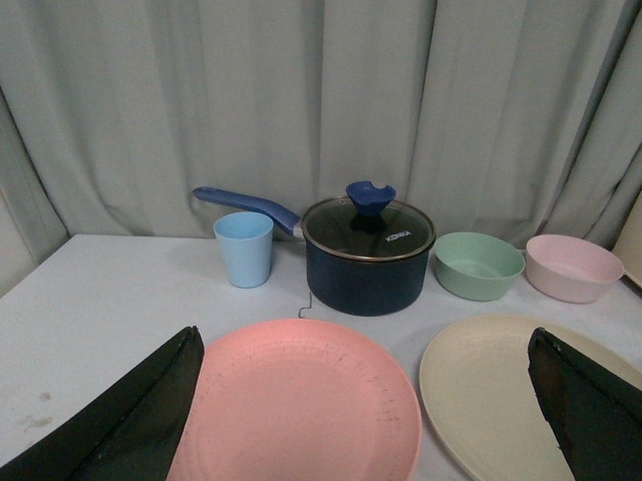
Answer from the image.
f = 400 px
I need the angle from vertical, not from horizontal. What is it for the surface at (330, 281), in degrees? 5
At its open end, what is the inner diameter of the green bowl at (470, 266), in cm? 11.4
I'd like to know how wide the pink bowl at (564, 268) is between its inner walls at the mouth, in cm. 12.1
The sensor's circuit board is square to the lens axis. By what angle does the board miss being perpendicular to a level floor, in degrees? 31
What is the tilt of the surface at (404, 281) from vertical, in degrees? 4
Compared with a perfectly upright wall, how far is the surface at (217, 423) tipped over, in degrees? 88
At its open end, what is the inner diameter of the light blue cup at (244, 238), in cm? 6.8
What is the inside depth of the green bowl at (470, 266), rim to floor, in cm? 4.4
